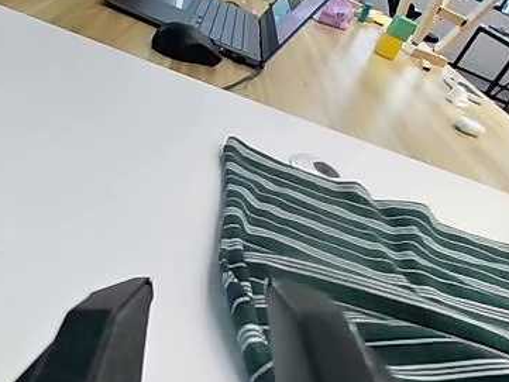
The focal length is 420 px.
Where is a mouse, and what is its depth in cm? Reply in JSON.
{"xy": [188, 44], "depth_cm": 51.1}
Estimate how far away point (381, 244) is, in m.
0.335
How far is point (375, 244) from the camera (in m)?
0.333
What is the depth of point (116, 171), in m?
0.299
